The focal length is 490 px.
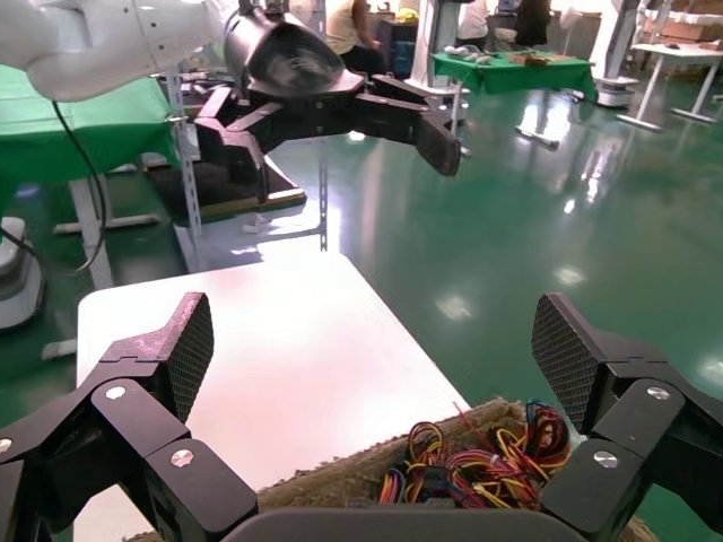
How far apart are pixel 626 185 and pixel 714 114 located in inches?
90.49

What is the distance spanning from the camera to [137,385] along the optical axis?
0.097 metres

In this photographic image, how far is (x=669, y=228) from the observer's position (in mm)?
2755

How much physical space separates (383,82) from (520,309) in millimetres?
1897

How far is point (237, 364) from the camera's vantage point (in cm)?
82.9

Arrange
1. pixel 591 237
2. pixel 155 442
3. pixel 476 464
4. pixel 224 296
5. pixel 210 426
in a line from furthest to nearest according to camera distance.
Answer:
pixel 591 237 > pixel 224 296 > pixel 210 426 > pixel 476 464 > pixel 155 442

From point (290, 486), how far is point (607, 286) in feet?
7.365

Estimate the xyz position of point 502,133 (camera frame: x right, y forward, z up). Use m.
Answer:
(1.134, 4.052, 1.112)

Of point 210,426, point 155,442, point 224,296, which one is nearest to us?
point 155,442

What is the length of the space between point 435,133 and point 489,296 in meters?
1.952

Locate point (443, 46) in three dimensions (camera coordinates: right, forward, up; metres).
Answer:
(0.635, 3.888, 1.753)

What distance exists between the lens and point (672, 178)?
334.3 centimetres

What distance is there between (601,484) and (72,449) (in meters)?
0.090

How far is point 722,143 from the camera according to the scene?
3.985m

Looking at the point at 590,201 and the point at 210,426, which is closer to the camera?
the point at 210,426

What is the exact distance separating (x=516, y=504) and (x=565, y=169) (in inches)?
134.95

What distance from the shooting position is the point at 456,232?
2642mm

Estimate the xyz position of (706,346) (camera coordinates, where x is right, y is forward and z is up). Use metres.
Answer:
(1.341, 1.960, -0.293)

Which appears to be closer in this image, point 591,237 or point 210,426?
point 210,426

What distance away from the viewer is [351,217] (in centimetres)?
276.7

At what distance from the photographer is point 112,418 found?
8.7 centimetres

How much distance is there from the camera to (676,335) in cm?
200.4

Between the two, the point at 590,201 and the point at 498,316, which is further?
the point at 590,201
